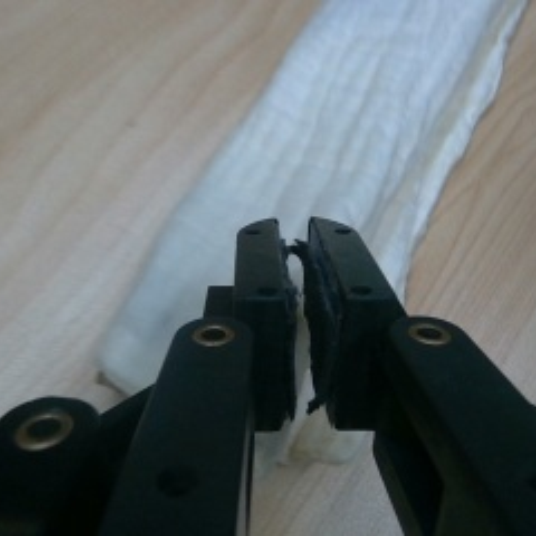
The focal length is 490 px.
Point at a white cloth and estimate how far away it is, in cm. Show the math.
Location: (342, 150)
Endpoints: (234, 132), (409, 256)
Size in the image = sqrt((409 - 234)**2 + (256 - 132)**2) = 214 px
Physical size ~ 7.6 cm
Depth = focal length * physical size / size in the image = 490 * 7.6 / 214 = 17.4 cm
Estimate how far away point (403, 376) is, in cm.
6.9
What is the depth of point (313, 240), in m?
0.110
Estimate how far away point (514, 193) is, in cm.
17.8
